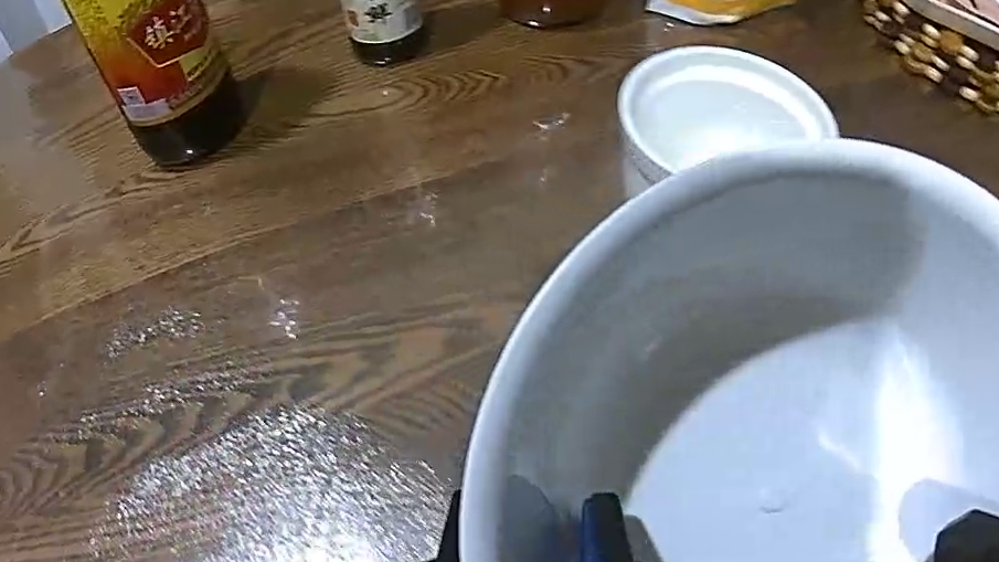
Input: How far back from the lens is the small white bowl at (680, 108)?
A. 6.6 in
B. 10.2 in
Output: B
